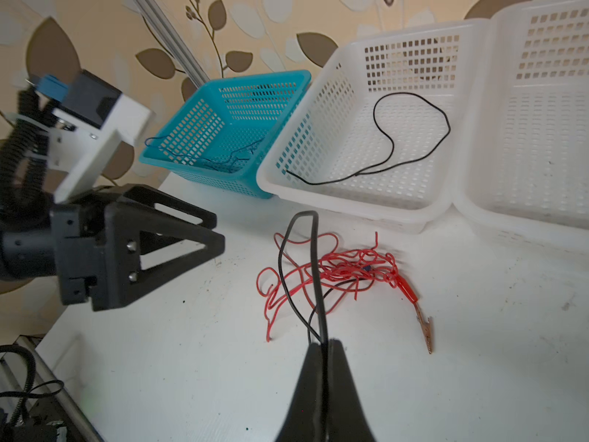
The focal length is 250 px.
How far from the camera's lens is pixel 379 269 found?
0.316 m

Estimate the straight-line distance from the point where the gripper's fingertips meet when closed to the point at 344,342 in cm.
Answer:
23.1

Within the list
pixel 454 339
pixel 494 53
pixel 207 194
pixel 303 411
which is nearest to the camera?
pixel 303 411

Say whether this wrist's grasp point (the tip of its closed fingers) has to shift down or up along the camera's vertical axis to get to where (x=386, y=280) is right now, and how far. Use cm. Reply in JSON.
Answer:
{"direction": "down", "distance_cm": 2.2}

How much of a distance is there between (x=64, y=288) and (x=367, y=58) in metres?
0.523

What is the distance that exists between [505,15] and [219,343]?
0.601 meters

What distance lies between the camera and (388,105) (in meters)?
0.465

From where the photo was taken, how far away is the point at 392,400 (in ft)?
0.825

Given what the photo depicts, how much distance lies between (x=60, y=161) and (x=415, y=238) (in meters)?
0.358

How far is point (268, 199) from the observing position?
49.3 centimetres

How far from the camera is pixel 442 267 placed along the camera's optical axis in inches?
11.35

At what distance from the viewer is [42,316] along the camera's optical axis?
63.1 cm

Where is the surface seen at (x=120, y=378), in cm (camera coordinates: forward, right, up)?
(43.2, -26.9, -23.2)

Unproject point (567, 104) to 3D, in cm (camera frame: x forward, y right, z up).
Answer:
(30.4, 39.2, 15.6)

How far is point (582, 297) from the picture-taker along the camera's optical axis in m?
0.214

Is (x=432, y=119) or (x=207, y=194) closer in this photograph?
(x=432, y=119)

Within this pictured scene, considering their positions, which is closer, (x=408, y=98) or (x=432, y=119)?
(x=432, y=119)

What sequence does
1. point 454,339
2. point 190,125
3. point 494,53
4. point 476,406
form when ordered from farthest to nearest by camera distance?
point 190,125 → point 494,53 → point 454,339 → point 476,406

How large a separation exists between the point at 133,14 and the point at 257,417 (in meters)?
0.861

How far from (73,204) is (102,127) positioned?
0.177 feet

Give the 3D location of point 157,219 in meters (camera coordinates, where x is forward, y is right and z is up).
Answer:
(0.190, -0.096, 0.001)

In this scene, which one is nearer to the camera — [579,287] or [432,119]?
[579,287]

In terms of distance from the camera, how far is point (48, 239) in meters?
0.192

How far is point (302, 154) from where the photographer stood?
1.373ft

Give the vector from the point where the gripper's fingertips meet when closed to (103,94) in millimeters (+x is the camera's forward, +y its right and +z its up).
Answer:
(96, -144, 132)

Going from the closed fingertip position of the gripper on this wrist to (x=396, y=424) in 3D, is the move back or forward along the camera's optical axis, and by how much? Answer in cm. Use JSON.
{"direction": "forward", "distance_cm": 14.6}

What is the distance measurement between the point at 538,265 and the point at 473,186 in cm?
11.6
